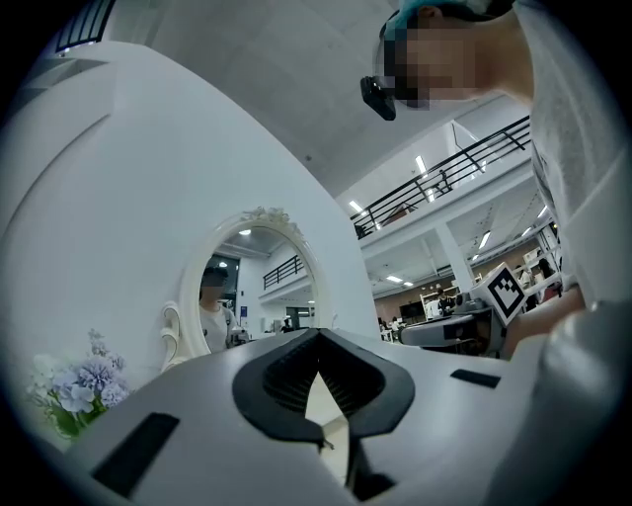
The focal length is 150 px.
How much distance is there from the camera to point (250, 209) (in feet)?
1.802

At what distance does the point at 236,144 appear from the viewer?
63.8cm

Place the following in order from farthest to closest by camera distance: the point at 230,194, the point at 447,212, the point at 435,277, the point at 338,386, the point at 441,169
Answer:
the point at 435,277 → the point at 441,169 → the point at 447,212 → the point at 230,194 → the point at 338,386

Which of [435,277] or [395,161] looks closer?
[395,161]

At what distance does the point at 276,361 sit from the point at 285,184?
91.3cm

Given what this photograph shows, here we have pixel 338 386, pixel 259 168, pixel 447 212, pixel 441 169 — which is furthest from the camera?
pixel 441 169

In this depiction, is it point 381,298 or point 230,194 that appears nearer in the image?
point 230,194

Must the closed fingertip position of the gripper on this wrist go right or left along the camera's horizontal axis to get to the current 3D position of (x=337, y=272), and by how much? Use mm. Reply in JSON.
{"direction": "right", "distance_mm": 109}

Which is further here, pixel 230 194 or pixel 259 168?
pixel 259 168

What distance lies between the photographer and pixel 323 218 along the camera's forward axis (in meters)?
0.986

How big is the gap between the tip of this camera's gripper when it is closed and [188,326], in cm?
36.2

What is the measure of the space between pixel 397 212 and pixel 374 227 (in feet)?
2.089

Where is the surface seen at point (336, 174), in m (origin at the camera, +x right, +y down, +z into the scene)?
(0.603, -2.390, 4.151)

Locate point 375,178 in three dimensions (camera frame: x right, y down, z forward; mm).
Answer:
(1806, -2291, 4066)

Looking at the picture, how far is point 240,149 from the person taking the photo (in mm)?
649

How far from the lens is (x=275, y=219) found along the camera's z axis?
0.595 metres

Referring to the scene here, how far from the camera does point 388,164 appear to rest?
145.16 inches

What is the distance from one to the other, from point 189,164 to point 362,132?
430.4cm

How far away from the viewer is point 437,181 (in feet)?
9.274

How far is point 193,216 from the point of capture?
0.377 meters

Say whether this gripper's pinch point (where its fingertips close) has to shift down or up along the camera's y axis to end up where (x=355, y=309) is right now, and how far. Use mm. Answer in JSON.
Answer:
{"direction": "down", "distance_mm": 268}

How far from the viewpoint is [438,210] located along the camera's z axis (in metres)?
2.336

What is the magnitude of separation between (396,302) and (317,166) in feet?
20.845

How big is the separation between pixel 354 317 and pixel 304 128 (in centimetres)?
432.9

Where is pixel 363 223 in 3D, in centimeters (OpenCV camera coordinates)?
(119.5, -75.1, 359.7)

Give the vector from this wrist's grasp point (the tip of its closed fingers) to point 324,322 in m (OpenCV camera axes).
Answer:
(0.026, 0.235, 0.480)

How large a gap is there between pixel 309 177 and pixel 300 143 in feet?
10.923
